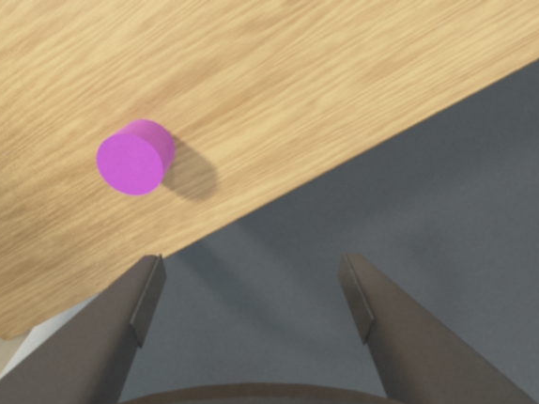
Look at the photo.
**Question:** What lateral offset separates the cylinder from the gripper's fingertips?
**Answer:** left: 54 millimeters

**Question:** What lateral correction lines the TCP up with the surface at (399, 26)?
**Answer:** right: 74 millimeters

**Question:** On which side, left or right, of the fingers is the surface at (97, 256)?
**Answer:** left

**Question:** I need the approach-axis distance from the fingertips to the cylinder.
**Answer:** 51 millimeters

